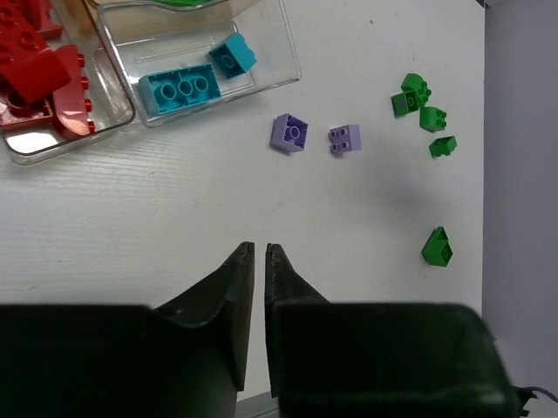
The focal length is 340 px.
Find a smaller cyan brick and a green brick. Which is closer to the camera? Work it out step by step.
Smaller cyan brick: pixel (233, 57), depth ≈ 31.4 cm
Green brick: pixel (445, 145), depth ≈ 56.4 cm
Comparison: 31.4 < 56.4
Answer: smaller cyan brick
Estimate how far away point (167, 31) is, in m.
0.306
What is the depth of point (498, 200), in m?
0.741
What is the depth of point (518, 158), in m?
0.716
